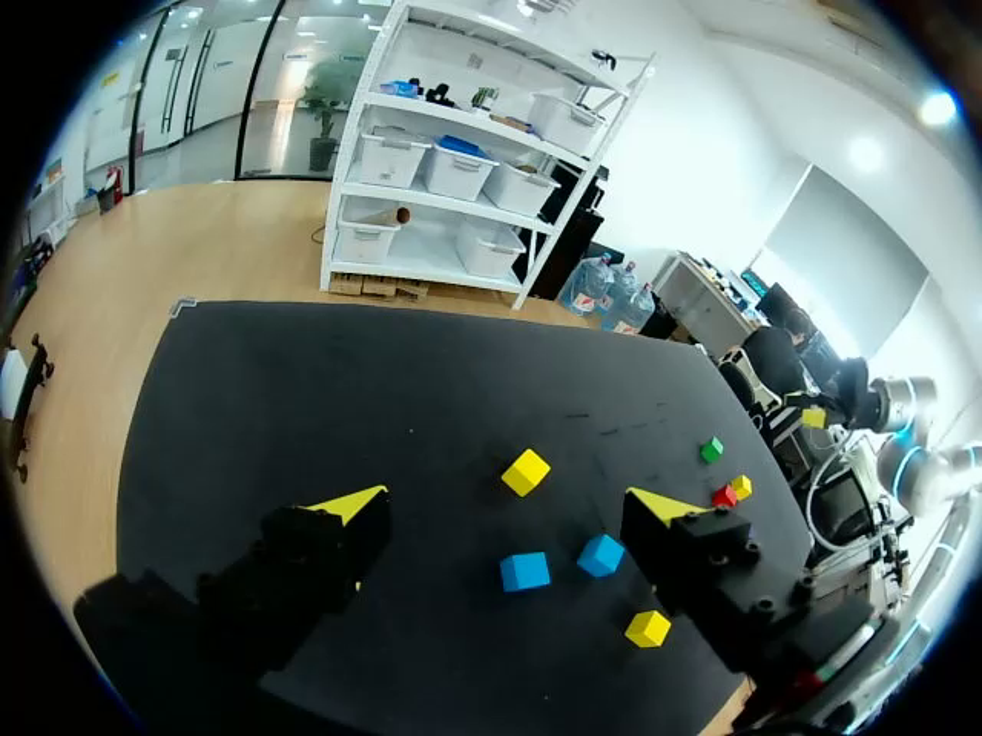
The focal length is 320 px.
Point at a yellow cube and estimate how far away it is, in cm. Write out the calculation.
Position in the image: (530, 468)
Edges: (511, 487), (540, 458)
Apparent size = sqrt((540 - 511)**2 + (487 - 458)**2) = 41 px
True size ~ 4.0 cm
Distance = focal length * true size / apparent size = 320 * 4.0 / 41 = 31.2 cm
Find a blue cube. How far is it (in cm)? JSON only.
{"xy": [523, 571], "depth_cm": 22.5}
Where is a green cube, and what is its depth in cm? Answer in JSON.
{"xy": [711, 451], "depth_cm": 46.7}
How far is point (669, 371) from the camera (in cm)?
63.9
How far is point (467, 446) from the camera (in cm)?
32.0
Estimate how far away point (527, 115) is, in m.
1.345
